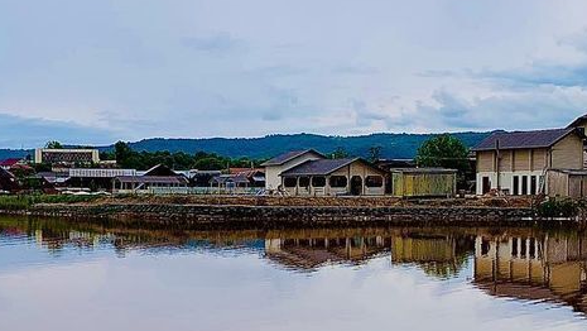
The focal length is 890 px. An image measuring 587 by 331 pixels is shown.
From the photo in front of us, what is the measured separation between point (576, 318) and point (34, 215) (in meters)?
46.5

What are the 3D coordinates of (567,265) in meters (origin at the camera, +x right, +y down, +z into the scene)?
(7.26, 2.73, 24.77)

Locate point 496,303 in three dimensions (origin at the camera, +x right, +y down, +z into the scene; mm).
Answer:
(3824, 2649, 17348)

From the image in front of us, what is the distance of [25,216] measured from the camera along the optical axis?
5612 cm

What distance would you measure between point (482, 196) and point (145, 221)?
59.7 feet

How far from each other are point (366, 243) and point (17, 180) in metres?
50.9

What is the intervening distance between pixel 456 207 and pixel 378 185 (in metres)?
12.2

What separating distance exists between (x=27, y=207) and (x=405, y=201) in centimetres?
2668

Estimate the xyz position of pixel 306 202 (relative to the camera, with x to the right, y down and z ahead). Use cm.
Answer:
(64, 208, 4951)

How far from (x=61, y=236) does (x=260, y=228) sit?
10338 millimetres

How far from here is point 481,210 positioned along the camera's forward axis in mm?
44611

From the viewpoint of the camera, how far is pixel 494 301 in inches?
699

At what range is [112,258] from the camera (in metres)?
27.1

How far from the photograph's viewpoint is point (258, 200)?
167ft

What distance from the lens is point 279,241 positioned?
34285mm

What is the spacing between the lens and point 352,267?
80.6 feet

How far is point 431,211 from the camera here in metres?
45.3

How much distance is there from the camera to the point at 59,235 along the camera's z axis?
37.9m
